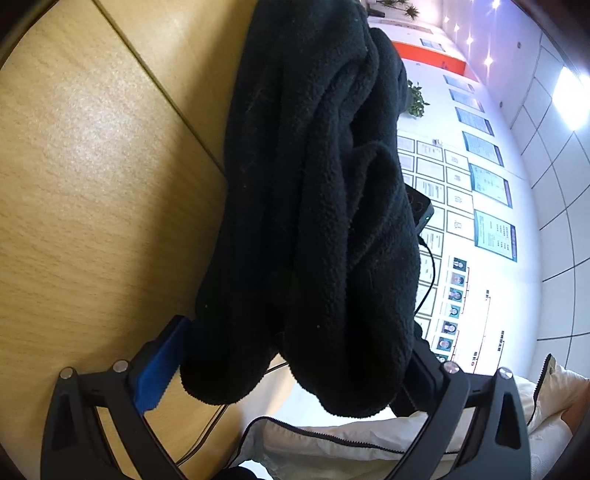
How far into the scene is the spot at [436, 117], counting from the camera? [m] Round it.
2.17 metres
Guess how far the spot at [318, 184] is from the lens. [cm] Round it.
8 centimetres
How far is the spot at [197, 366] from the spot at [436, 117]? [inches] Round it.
134 inches
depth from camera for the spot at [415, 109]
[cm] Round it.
217 centimetres
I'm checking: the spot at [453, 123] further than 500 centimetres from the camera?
No
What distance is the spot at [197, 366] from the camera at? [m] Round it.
0.11 metres
